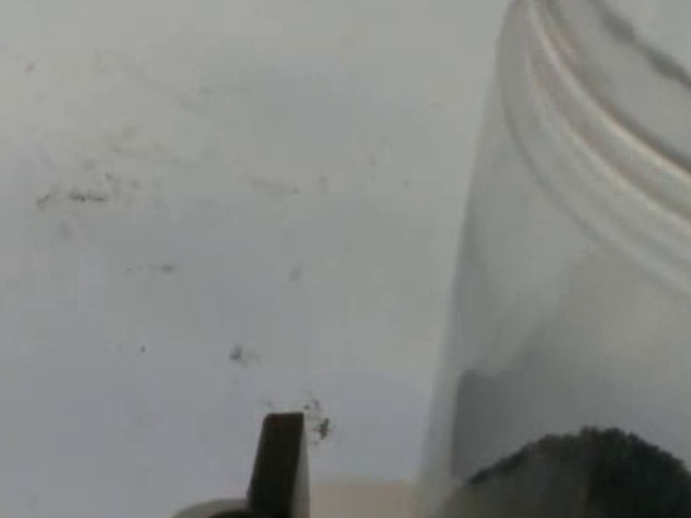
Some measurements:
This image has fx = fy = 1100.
How far back from the lens is the point at [442, 137] (centimeters)? A rough figure will do.
=> about 32 cm
What distance is the point at [431, 225] from the camera at (centimeters)? A rough figure will do.
=> about 30 cm
What distance is the point at [391, 336] from the camera at (centimeters)? A rough figure will do.
=> about 28 cm
The point at [22, 228] — depth (centimeters)? A rough figure will do.
=> about 30 cm
What depth would a depth sensor at the camera report for the point at [73, 258] (centimeters)? A rough figure will do.
=> about 29 cm
The point at [154, 466] further away than the point at [146, 130]? Write 1 for yes and 0 for no.
=> 0
